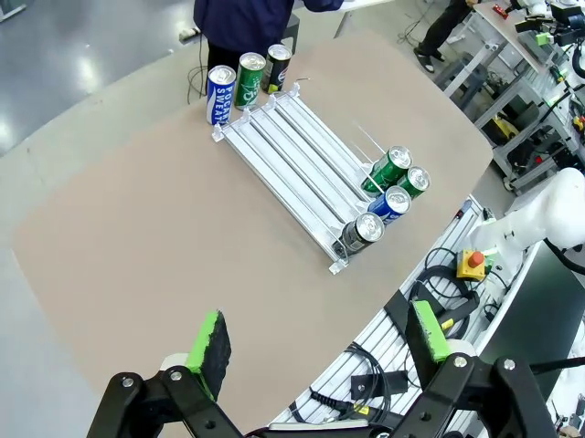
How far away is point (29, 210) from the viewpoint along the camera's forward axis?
4.286ft

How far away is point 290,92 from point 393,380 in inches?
28.95

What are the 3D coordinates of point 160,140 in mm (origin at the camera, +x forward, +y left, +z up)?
(636, 272, 171)

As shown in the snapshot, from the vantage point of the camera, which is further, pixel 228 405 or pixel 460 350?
pixel 228 405

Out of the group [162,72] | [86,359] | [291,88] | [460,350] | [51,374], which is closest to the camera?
[460,350]

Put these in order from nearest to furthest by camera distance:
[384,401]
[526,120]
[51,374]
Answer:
1. [384,401]
2. [51,374]
3. [526,120]

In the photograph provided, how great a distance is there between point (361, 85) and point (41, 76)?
2.039m

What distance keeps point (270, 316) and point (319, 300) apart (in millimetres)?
98

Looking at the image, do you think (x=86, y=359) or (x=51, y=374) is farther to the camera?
(x=51, y=374)

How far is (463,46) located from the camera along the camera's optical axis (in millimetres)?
2753

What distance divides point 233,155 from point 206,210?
13.3cm

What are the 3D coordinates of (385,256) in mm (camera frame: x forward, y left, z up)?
(672, -195, -70)

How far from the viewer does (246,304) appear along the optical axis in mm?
570

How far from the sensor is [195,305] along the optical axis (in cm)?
54.7

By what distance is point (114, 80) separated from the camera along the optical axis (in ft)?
5.479

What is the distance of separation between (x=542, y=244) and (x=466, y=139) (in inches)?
19.15

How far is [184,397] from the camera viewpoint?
3.41 inches

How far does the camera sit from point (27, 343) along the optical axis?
1.091 metres

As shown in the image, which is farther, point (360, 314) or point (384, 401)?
point (384, 401)

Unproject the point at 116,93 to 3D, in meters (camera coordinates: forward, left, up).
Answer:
(1.646, 1.024, 0.759)

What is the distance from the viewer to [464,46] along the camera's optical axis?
2.751 metres

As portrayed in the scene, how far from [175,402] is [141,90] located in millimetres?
1992

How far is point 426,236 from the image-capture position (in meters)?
0.716
